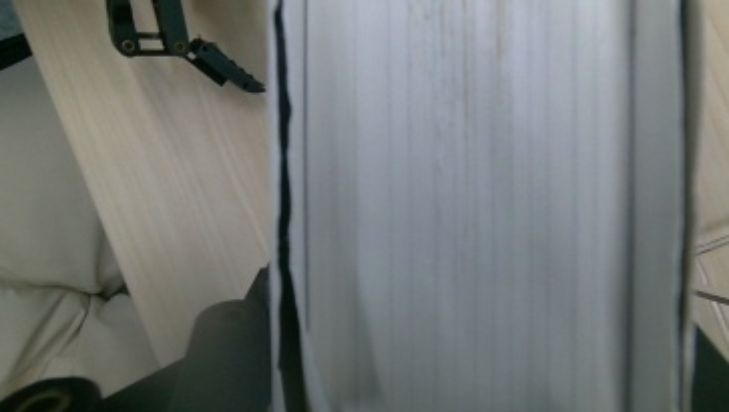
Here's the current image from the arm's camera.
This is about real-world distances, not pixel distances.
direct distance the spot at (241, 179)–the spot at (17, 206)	0.191 meters
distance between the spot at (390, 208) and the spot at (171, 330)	0.232 meters
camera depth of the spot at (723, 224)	0.240 meters
